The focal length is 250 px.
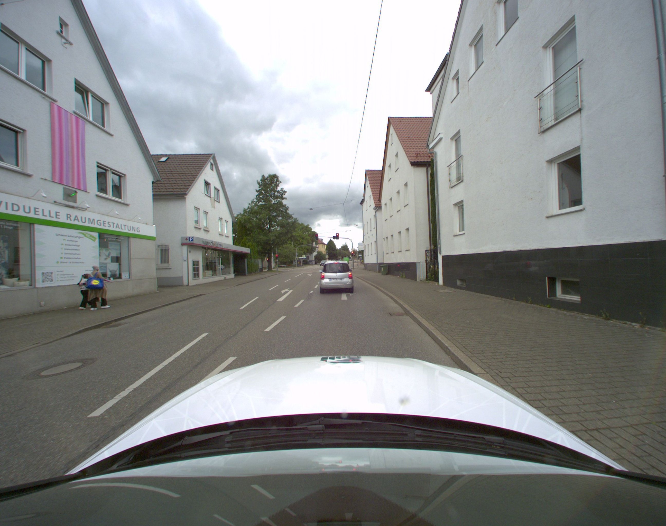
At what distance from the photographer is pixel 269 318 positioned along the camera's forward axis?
681cm

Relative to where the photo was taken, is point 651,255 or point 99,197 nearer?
point 651,255

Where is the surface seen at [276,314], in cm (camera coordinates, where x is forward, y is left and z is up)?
(743, 184, -155)

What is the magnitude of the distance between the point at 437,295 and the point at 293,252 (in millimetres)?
63069

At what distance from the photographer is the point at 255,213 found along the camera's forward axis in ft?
142

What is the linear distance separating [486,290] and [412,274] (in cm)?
744

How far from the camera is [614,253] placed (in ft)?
16.2

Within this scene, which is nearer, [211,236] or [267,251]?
[211,236]

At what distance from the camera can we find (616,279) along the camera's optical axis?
495 centimetres

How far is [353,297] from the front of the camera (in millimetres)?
10665

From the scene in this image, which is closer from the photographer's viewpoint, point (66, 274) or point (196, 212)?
point (66, 274)

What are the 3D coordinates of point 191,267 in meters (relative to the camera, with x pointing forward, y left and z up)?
(18.59, 10.92, -0.46)

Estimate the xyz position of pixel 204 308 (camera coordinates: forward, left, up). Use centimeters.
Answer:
(929, 495, -171)

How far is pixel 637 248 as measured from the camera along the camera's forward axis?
459 centimetres

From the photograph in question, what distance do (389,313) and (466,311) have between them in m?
2.04

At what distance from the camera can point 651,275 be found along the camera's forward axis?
4.41 m

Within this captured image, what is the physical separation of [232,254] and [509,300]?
2577 centimetres

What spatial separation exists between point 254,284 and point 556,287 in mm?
17748

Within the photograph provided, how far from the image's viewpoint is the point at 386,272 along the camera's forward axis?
73.6 feet

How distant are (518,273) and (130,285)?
16.7 metres

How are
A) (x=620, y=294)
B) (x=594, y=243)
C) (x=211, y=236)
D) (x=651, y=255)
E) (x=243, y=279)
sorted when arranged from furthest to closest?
(x=243, y=279)
(x=211, y=236)
(x=594, y=243)
(x=620, y=294)
(x=651, y=255)

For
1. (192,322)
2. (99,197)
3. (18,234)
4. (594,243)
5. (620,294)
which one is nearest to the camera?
(620,294)

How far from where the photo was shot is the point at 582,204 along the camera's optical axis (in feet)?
18.2
